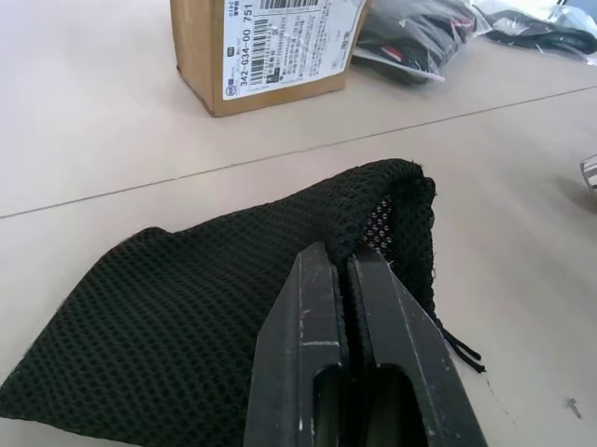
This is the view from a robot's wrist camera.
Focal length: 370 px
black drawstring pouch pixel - (215, 316)
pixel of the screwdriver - Not visible.
